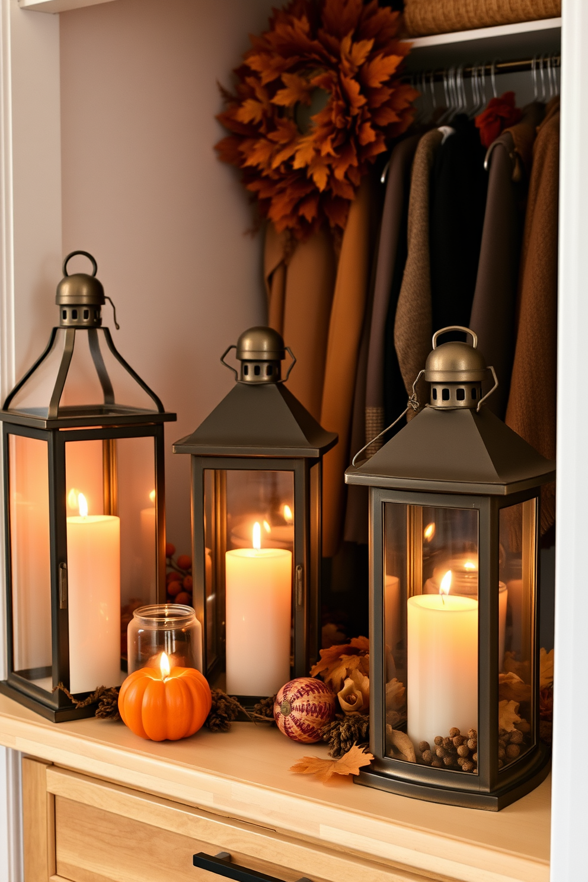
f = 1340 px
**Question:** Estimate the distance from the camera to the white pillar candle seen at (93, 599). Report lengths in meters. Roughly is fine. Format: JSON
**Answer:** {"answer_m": 1.4}

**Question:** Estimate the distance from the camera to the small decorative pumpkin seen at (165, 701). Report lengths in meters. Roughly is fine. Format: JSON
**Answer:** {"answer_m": 1.3}

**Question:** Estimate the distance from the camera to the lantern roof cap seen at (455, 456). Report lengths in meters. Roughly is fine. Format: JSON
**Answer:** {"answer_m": 1.2}

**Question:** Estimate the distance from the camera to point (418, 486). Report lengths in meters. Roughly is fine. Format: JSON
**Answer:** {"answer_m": 1.2}

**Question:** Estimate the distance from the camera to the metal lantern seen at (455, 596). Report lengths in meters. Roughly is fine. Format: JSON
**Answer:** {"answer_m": 1.2}

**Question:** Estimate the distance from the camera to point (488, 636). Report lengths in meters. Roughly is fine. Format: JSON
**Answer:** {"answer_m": 1.2}

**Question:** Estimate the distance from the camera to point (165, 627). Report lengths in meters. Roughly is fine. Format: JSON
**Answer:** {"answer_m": 1.3}

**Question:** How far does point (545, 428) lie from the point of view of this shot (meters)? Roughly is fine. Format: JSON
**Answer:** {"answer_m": 1.5}

